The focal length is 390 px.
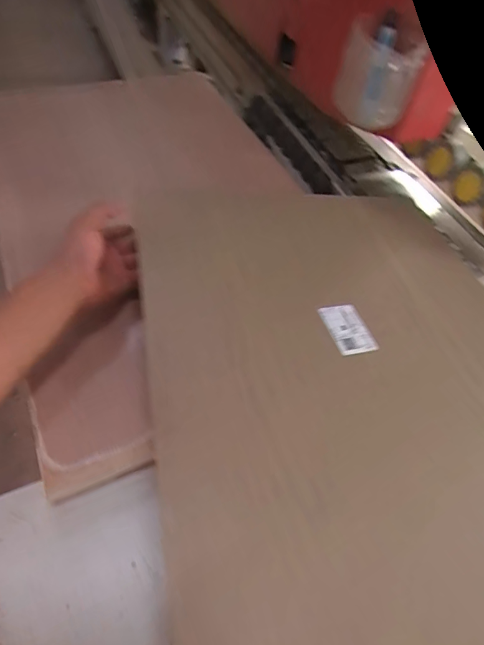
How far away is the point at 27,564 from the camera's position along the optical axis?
1.107ft

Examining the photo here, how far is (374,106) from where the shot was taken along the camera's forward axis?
495 mm

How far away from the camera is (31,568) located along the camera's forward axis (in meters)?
0.337

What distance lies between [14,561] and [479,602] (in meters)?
0.366

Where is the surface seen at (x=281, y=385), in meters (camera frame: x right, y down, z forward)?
(0.035, 0.055, 0.345)

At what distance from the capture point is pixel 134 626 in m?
0.320

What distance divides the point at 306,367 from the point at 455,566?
0.180 m

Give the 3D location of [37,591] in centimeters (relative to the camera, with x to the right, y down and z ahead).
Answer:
(-17.3, 22.7, 32.8)

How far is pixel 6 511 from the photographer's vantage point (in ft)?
1.174

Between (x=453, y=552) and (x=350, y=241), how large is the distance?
13.59 inches

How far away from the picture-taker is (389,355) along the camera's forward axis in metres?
0.380

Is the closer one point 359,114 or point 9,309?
point 9,309

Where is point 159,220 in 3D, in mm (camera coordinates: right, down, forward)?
(-121, -151, 574)

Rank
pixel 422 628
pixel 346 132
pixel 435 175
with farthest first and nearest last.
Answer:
pixel 346 132
pixel 435 175
pixel 422 628

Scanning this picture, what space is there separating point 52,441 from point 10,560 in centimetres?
10.2

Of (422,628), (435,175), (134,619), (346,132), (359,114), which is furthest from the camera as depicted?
(346,132)

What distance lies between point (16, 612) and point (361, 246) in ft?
1.664

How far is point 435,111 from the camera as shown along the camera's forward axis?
1.744 ft

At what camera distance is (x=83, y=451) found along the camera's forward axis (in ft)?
1.192

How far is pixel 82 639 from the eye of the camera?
12.27 inches

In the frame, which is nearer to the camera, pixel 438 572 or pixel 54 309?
pixel 438 572

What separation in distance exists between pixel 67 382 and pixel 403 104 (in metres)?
0.528

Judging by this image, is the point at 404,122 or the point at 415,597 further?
the point at 404,122
